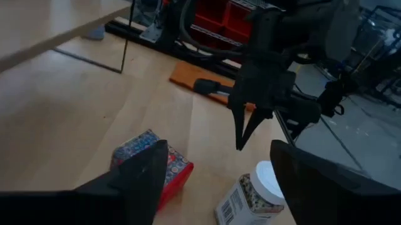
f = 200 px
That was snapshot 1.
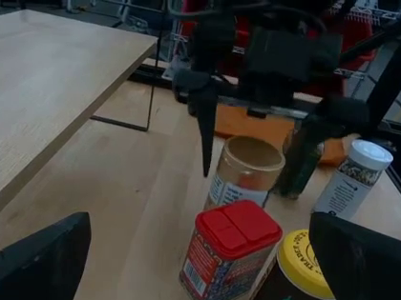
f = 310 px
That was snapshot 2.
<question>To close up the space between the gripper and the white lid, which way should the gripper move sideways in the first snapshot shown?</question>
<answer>Right.</answer>
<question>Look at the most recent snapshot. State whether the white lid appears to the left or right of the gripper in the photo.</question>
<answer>Right.</answer>
